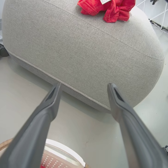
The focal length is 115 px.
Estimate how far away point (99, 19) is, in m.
0.307
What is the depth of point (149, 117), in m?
0.600
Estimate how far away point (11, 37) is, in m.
0.377
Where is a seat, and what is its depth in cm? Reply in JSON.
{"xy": [81, 46], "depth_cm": 31.1}
